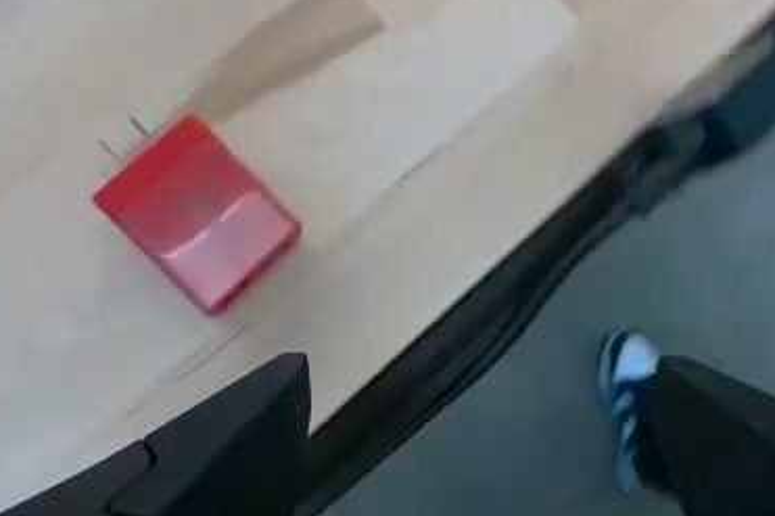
Input: Not the length, the width: how wide is the red block located at column 195, row 214?
[1] 0.06 m [2] 0.03 m [3] 0.11 m [4] 0.01 m
Output: 1
